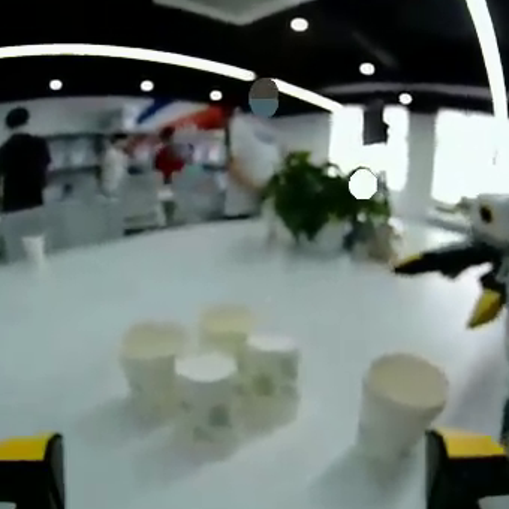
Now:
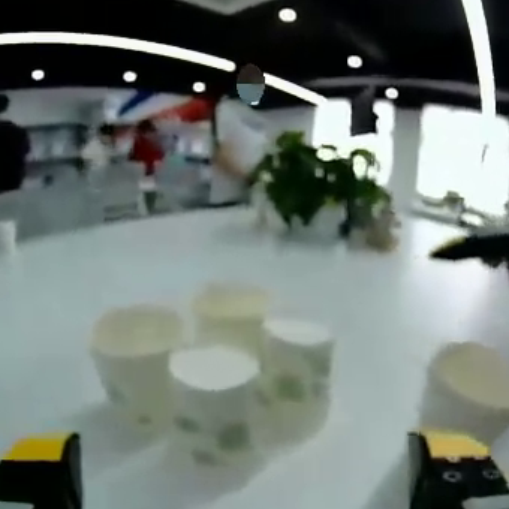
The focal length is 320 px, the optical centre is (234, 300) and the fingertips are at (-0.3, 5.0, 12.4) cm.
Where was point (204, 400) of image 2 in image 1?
[198, 392]
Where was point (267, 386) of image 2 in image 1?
[247, 383]
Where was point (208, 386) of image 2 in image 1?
[200, 381]
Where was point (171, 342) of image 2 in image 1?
[178, 350]
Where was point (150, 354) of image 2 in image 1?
[161, 357]
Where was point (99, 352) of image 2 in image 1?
[125, 358]
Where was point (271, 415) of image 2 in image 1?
[248, 405]
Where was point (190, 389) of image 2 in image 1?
[189, 384]
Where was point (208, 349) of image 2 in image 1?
[205, 355]
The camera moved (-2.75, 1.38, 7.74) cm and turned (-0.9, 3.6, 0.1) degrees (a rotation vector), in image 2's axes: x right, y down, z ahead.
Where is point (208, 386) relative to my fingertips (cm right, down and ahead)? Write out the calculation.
Match in image 1: (200, 381)
Lens distortion: small
Corrected for the turn = (200, 381) rotated by (0.9, -3.6, -0.1) degrees = (180, 376)
Parallax in x = 180 - 208 = -28 px
Pixels from centre = 180 - 234 = -54 px
Depth = (focal length * move right - pixels from centre * move ahead) / parallax = (320 * (-2.75) - (-54) * 7.74) / (-28) = (-880 - (-417.96)) / (-28) = -462.04 / (-28) = 16.5 cm
Right of the camera = (x - centre x) * depth / focal length = (208 - 234) * 16.5 / 320 = -1.3 cm
Down from the camera = (y - centre y) * depth / focal length = (386 - 300) * 16.5 / 320 = 4.4 cm
Offset = (right, down, depth) - fingertips = (-1.3, 4.4, 16.5) - (-0.3, 5.0, 12.4) = (-1.0, -0.6, 4.1) cm
If I closed now, would that point be between the fingertips? no
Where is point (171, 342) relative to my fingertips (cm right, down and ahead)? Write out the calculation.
Match in image 1: (178, 350)
Lens distortion: small
Corrected for the turn = (178, 350) rotated by (0.9, -3.6, -0.1) degrees = (157, 346)
Parallax in x = 157 - 171 = -14 px
Pixels from centre = 157 - 234 = -77 px
Depth = (focal length * move right - pixels from centre * move ahead) / parallax = (320 * (-2.75) - (-77) * 7.74) / (-14) = (-880 - (-595.98)) / (-14) = -284.02 / (-14) = 20.3 cm
Right of the camera = (x - centre x) * depth / focal length = (171 - 234) * 20.3 / 320 = -4.0 cm
Down from the camera = (y - centre y) * depth / focal length = (342 - 300) * 20.3 / 320 = 2.7 cm
Offset = (right, down, depth) - fingertips = (-4.0, 2.7, 20.3) - (-0.3, 5.0, 12.4) = (-3.7, -2.3, 7.9) cm
If I closed now, would that point be between the fingertips? no
